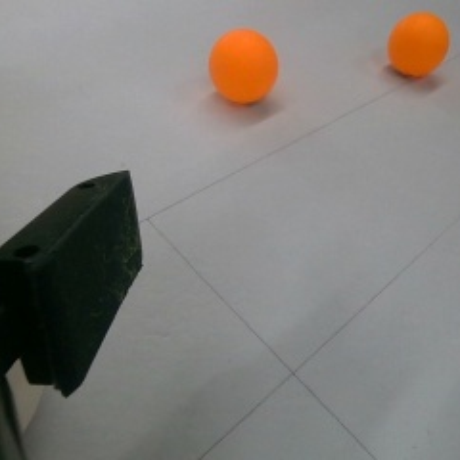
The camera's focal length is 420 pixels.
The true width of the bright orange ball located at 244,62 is 3.7 centimeters.
